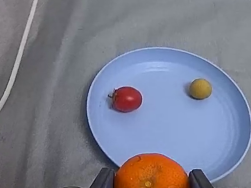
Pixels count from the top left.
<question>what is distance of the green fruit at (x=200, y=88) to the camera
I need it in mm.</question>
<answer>406mm.</answer>
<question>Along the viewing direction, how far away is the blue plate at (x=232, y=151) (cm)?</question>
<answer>36.6cm.</answer>
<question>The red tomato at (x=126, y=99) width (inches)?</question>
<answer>1.4in.</answer>
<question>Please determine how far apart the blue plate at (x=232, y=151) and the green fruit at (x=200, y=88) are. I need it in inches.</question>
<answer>3.6in.</answer>
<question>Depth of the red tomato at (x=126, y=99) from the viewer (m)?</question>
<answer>0.372m.</answer>
